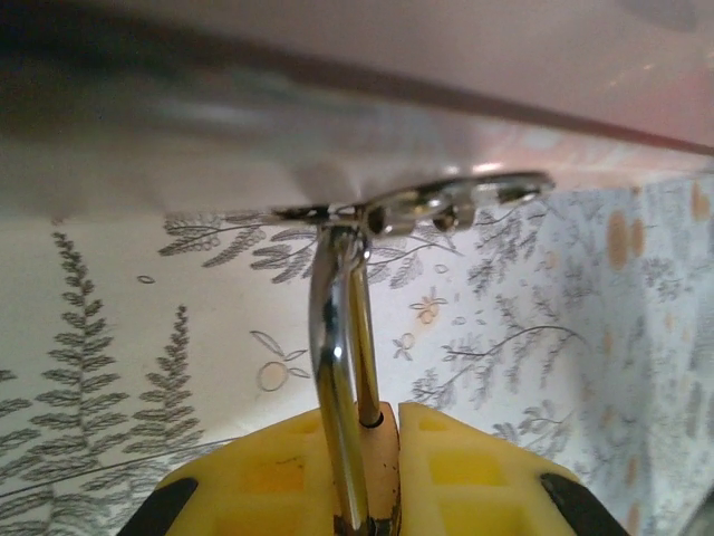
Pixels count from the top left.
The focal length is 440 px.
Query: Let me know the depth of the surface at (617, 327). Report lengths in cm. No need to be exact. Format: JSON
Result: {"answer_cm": 28}
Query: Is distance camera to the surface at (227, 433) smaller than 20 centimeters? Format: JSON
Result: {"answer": true}
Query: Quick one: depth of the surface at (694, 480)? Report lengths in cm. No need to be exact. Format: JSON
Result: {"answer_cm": 42}
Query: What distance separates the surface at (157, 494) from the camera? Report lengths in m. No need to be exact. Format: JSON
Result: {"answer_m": 0.06}
